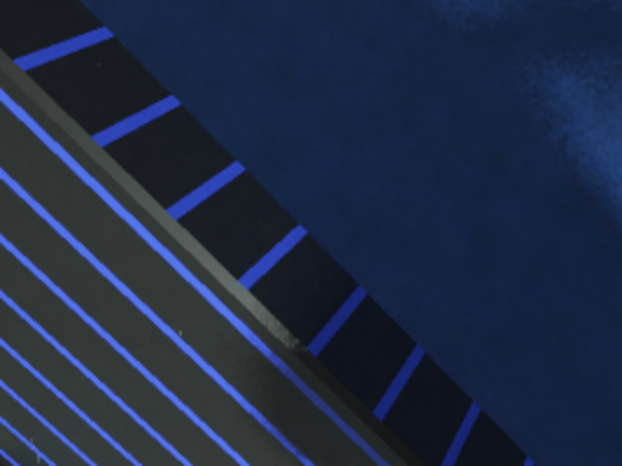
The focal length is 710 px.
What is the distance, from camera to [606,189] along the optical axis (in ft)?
2.464

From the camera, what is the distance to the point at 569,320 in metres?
0.855

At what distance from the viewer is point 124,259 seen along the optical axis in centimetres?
17.0

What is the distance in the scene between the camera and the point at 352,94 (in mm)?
864

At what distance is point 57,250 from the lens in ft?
0.594

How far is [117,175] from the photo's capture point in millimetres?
157

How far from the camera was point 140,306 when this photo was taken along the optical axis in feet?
0.576
